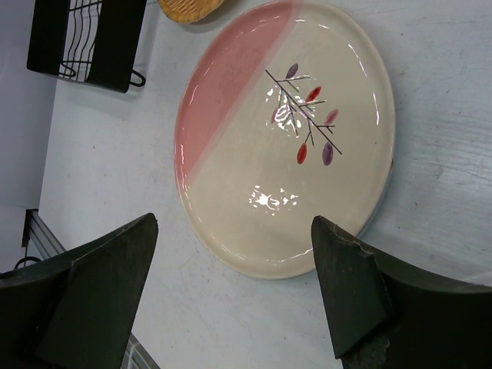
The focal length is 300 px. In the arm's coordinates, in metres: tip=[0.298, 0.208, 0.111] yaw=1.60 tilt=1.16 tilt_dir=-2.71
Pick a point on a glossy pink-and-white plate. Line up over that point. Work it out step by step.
Glossy pink-and-white plate: at (284, 138)
Spot straight below the gripper: (325, 223)
Offset right in the image ~ -0.019 m
Offset up in the image ~ 0.063 m
Image right, in the arm's axes = (cos(yaw), sin(yaw)) = (cos(1.60), sin(1.60)) = (-0.029, 1.000)
Image up, in the arm's axes = (-sin(yaw), cos(yaw)) = (-1.000, -0.029)
Move = offset right * image right + offset up * image up = -0.019 * (-0.029, 1.000) + 0.063 * (-1.000, -0.029) = (-0.062, -0.021) m
New position = tip + move = (0.298, 0.208) + (-0.062, -0.021) = (0.236, 0.187) m
Length of the move = sqrt((-0.062)**2 + (-0.021)**2) = 0.065 m
Already lined up (within 0.02 m)? 0.065 >= 0.02, so no
